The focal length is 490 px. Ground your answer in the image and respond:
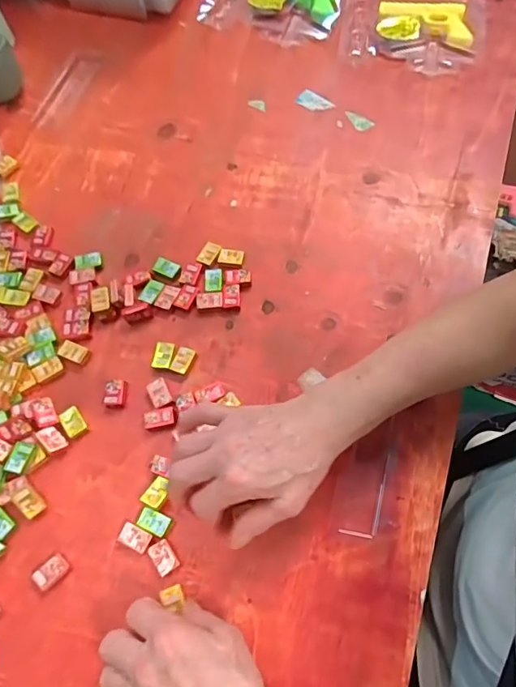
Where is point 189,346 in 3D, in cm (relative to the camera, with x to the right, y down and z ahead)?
(-5.9, 0.7, 48.8)

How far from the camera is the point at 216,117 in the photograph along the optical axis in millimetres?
625

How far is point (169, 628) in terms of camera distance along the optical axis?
318 mm

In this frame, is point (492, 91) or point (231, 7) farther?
point (231, 7)

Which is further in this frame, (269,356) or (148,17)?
(148,17)

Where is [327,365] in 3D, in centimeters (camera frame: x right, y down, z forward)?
(6.9, 2.4, 45.8)

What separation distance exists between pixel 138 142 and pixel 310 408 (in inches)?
16.60

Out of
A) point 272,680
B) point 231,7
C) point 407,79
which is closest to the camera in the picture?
point 272,680

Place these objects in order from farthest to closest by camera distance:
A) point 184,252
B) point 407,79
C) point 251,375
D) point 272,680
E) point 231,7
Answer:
point 231,7
point 407,79
point 184,252
point 251,375
point 272,680

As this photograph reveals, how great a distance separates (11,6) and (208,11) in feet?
0.841

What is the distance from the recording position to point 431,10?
63.6 cm

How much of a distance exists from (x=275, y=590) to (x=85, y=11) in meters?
0.759

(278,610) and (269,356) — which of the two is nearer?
(278,610)

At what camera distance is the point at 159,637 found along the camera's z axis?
314mm

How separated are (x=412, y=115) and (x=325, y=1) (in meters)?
0.212

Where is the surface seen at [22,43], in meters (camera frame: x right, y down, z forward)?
(-0.286, -0.373, 0.733)

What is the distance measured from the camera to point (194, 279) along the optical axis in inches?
20.28

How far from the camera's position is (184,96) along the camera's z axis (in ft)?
2.124

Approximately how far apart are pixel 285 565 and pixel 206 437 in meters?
0.124

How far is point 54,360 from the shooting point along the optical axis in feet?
1.634

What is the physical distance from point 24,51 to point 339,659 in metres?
0.791

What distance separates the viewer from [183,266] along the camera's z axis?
527 mm

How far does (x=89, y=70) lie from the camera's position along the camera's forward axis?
69.3 cm
